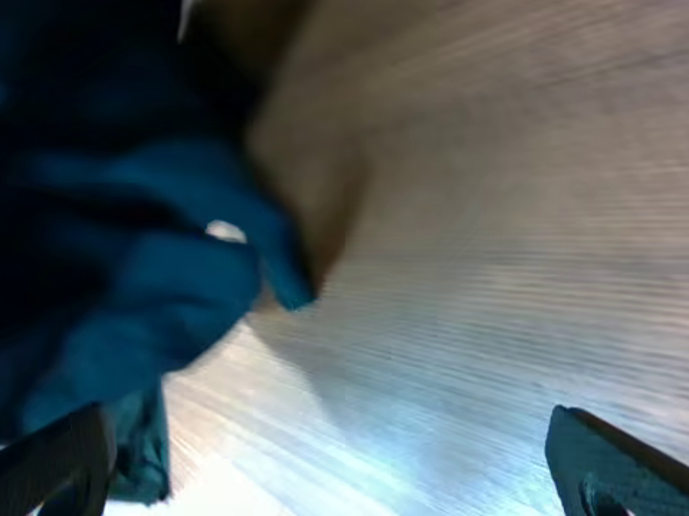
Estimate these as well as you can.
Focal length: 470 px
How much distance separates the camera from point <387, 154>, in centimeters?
21.6 cm
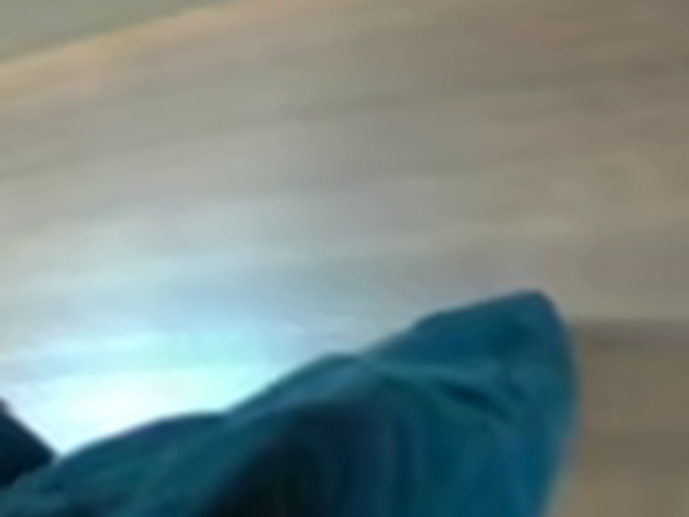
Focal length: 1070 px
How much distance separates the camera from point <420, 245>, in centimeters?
53.3 cm
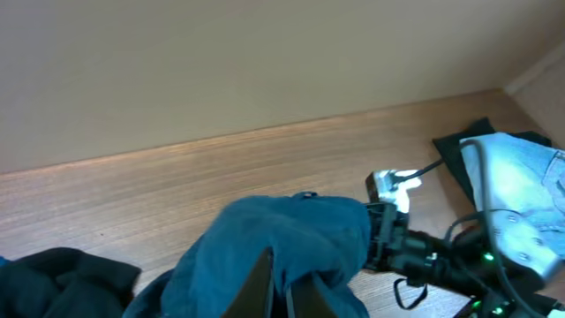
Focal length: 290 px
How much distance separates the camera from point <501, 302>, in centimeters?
27.8 cm
